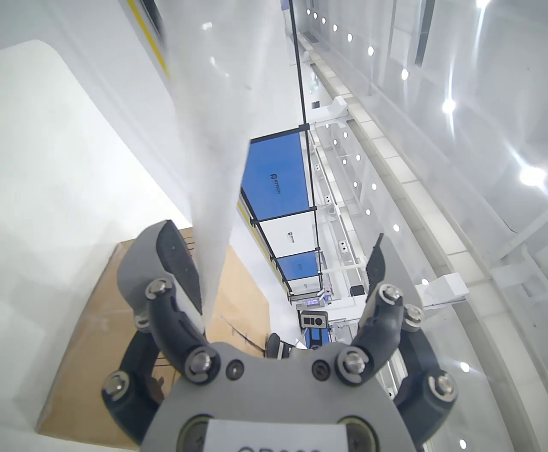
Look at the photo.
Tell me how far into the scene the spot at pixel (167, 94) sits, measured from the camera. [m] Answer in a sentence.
The camera is separated from the spot at pixel (167, 94) by 1.627 m.
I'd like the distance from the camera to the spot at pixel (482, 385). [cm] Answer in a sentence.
The spot at pixel (482, 385) has a depth from the camera of 357.7 cm.
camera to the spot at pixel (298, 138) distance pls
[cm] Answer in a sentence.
The depth of the spot at pixel (298, 138) is 241.1 cm.
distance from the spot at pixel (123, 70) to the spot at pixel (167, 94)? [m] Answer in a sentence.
The distance of the spot at pixel (123, 70) from the spot at pixel (167, 94) is about 0.478 m.
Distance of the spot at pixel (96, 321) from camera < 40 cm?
yes
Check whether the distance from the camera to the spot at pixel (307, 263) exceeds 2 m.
yes
